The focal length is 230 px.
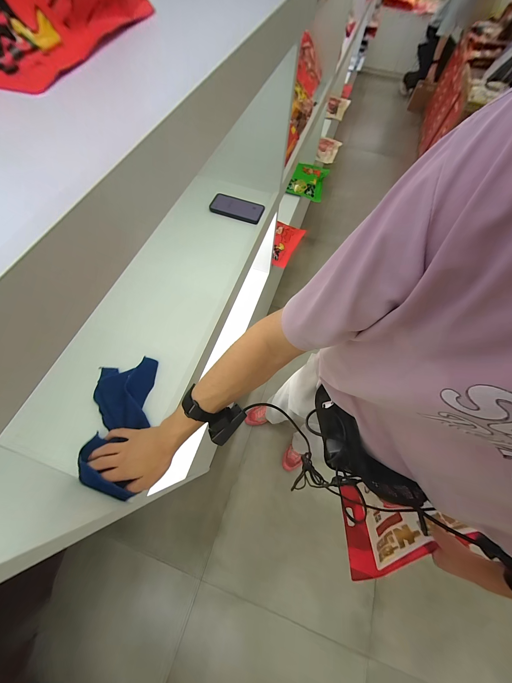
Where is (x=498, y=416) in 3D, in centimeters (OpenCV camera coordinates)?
(18.1, 5.6, 17.5)

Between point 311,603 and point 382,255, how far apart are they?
60.71 inches

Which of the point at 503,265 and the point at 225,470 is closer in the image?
the point at 503,265

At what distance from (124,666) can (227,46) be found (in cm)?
228.9

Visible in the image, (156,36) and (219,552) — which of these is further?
(219,552)

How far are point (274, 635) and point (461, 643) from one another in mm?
840

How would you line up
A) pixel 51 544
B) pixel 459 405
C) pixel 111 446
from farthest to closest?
pixel 111 446, pixel 51 544, pixel 459 405

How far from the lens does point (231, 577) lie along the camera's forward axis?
109.4 cm

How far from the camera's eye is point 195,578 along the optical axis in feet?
3.564

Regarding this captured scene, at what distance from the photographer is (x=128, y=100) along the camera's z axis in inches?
29.72

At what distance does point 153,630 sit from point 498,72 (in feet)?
11.442

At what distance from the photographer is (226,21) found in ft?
1.963

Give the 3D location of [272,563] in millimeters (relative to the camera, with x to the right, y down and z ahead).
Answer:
(80, 1055, 1116)

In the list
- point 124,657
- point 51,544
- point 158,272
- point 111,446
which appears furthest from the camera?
point 124,657

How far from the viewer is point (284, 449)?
129.3cm

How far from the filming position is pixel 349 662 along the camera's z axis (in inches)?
42.66

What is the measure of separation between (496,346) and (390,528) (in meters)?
0.709

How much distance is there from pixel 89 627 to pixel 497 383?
5.665ft

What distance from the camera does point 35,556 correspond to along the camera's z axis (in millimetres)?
228

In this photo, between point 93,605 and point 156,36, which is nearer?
point 156,36

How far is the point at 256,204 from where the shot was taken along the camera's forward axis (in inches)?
29.12

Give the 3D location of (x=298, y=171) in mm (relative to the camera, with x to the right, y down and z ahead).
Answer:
(244, -965, 1335)

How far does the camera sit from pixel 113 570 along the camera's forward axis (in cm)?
106.4
